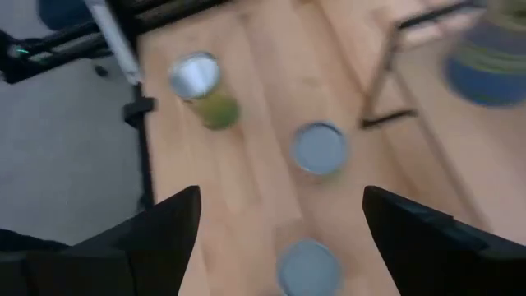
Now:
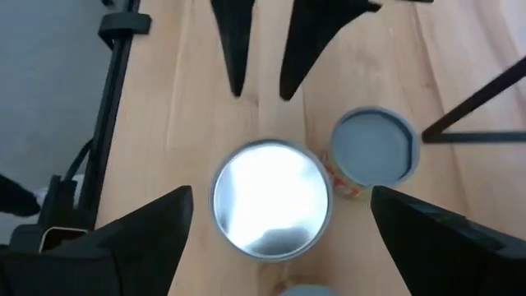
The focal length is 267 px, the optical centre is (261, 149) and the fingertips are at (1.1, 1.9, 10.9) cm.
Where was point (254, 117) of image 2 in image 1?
[245, 150]
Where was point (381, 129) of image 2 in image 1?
[323, 135]
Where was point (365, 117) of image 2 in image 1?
[311, 131]
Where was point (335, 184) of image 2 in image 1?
[303, 177]
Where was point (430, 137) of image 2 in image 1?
[366, 121]
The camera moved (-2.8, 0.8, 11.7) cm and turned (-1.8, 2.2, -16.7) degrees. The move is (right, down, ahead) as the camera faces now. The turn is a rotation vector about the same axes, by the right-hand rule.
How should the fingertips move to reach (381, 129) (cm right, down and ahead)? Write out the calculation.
Same point in image 1: (323, 135)
Lens distortion: small
Without the rotation = (323, 135) rotated by (1.8, -2.2, 16.7) degrees = (315, 144)
Parallax in x = 315 − 381 = -66 px
Pixels from centre = 315 − 261 = 54 px
Depth = (focal length × move right − pixels from centre × move ahead) / parallax = (267 × (-2.8) − 54 × 11.7) / (-66) = (-747.6 − 631.8) / (-66) = -1379.4 / (-66) = 20.9 cm
Right of the camera = (x − centre x) × depth / focal length = (381 − 261) × 20.9 / 267 = 9.4 cm
Down from the camera = (y − centre y) × depth / focal length = (129 − 149) × 20.9 / 267 = -1.6 cm
From the fingertips = (right, down, depth) − fingertips = (9.4, -1.6, 20.9) − (1.1, 1.9, 10.9) = (8.3, -3.5, 10.0) cm
Between the fingers? no
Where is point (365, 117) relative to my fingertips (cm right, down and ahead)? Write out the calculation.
Same point in image 1: (311, 131)
Lens distortion: small
Without the rotation = (311, 131) rotated by (1.8, -2.2, 16.7) degrees = (305, 136)
Parallax in x = 305 − 365 = -60 px
Pixels from centre = 305 − 261 = 44 px
Depth = (focal length × move right − pixels from centre × move ahead) / parallax = (267 × (-2.8) − 44 × 11.7) / (-60) = (-747.6 − 514.8) / (-60) = -1262.4 / (-60) = 21.0 cm
Right of the camera = (x − centre x) × depth / focal length = (365 − 261) × 21.0 / 267 = 8.2 cm
Down from the camera = (y − centre y) × depth / focal length = (117 − 149) × 21.0 / 267 = -2.5 cm
From the fingertips = (right, down, depth) − fingertips = (8.2, -2.5, 21.0) − (1.1, 1.9, 10.9) = (7.1, -4.4, 10.1) cm
Between the fingers? no
